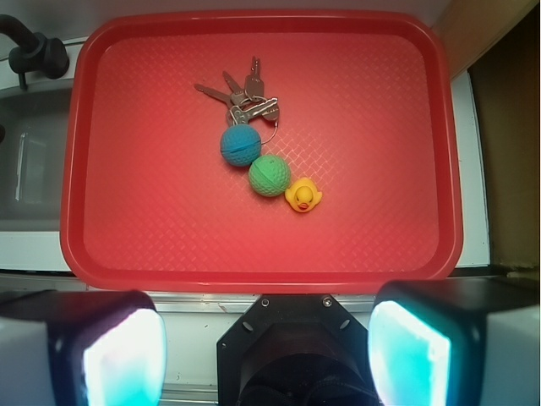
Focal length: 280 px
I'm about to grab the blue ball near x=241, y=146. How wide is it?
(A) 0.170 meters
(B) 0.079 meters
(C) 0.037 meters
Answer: (C)
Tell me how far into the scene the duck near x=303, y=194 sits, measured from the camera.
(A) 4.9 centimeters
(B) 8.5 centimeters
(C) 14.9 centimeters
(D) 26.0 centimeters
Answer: (D)
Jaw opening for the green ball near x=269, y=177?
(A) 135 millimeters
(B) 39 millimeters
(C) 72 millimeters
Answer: (B)
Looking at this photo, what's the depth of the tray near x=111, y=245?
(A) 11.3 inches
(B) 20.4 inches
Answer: (A)
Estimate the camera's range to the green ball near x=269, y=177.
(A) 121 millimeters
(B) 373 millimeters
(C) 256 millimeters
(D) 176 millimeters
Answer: (C)
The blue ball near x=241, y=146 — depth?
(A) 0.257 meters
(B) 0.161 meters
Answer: (A)
